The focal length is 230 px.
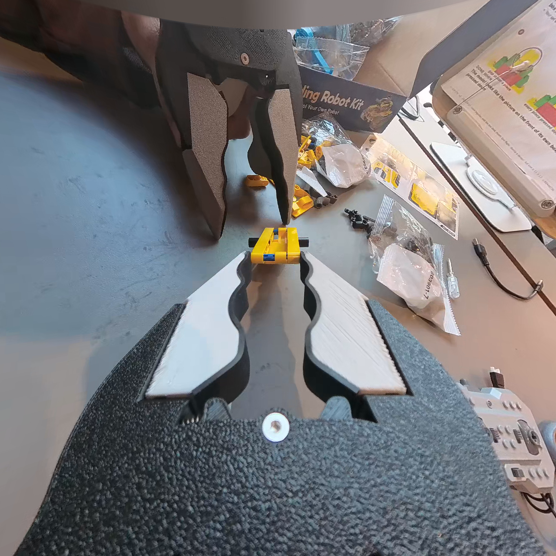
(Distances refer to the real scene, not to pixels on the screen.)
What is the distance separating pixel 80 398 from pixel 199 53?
7.96 inches

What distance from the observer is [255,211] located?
8.60 inches

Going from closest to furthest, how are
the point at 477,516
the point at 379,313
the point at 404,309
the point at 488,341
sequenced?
the point at 477,516 → the point at 379,313 → the point at 404,309 → the point at 488,341

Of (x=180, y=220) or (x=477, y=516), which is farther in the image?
(x=180, y=220)

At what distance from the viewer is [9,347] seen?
0.12 meters

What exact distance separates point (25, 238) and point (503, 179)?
0.54 m

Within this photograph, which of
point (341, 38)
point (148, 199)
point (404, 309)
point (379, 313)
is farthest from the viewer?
point (341, 38)

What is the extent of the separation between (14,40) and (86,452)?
340mm

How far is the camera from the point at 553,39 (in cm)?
32.1

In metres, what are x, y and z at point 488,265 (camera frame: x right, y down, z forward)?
(0.294, -0.018, 0.326)

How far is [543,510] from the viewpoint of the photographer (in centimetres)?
17.3

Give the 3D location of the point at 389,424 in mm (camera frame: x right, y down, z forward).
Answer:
(27, 35, 56)

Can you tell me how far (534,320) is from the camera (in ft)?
1.03

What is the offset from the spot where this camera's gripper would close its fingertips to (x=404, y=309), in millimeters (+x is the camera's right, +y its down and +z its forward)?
(126, 46, 80)

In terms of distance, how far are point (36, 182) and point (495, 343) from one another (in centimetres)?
44.1

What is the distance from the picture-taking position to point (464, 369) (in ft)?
0.74

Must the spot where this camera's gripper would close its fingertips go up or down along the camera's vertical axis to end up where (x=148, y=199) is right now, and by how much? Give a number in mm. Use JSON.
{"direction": "up", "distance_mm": 47}

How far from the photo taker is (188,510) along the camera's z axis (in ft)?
0.13

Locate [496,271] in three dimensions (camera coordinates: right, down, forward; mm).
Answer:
(316, -9, 337)

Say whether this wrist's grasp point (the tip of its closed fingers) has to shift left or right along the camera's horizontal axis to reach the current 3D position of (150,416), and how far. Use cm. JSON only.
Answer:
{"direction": "left", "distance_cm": 3.1}

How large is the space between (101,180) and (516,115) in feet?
1.75

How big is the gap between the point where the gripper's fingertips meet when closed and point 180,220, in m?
0.09

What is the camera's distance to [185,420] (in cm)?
5.8

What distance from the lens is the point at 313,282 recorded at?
0.350ft

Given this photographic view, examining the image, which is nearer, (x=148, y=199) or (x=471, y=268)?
(x=148, y=199)

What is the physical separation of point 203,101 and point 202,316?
14.0cm

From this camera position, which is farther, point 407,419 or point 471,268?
point 471,268
